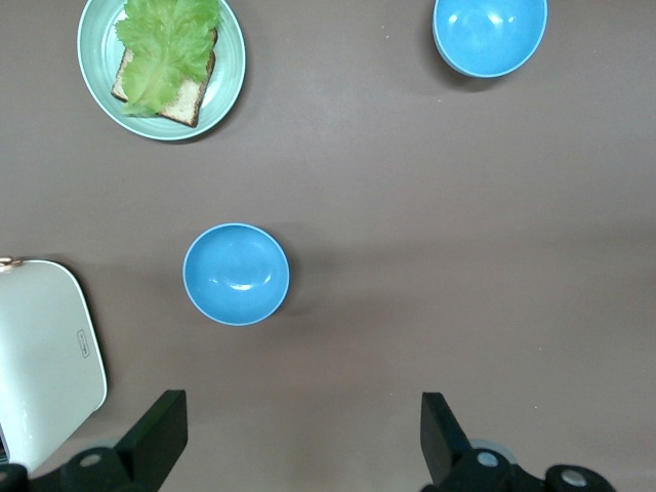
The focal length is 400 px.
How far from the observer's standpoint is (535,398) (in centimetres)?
61.6

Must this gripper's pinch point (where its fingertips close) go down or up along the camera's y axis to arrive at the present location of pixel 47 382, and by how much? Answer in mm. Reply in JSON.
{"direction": "down", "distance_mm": 88}

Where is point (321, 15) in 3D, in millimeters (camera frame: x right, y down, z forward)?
(-13, -298, 502)

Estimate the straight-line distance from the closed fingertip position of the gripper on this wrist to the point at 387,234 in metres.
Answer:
0.41

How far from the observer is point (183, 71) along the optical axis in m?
0.48

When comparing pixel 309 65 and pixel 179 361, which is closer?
pixel 309 65

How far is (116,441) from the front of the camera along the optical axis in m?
0.60

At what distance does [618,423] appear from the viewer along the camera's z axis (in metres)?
0.63

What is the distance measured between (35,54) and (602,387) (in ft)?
3.05

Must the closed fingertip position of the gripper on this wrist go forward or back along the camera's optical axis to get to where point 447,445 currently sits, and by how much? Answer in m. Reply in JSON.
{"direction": "back", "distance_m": 0.049}

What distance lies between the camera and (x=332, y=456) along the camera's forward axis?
2.041 ft

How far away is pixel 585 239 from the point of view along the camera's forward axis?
1.871ft

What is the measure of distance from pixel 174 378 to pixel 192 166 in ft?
1.02

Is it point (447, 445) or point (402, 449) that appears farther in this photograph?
point (402, 449)

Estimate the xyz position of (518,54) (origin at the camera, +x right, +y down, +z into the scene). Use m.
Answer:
(0.228, -0.239, 0.480)

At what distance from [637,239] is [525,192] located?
0.19 metres

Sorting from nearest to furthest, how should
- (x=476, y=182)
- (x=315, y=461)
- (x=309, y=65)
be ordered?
(x=309, y=65) → (x=476, y=182) → (x=315, y=461)

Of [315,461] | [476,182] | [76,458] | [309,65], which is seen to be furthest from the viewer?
[315,461]

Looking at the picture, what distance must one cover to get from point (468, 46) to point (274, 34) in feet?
0.82

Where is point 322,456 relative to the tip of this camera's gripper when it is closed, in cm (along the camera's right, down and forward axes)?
(-0.4, 26.2, 45.7)

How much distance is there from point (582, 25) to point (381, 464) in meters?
0.69

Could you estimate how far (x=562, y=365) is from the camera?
0.61 metres

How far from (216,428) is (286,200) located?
365 millimetres

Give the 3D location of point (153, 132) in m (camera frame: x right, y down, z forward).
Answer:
(-0.226, -0.150, 0.501)

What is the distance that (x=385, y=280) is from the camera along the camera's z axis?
1.872 feet

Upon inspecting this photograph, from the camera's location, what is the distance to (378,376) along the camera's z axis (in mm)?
599
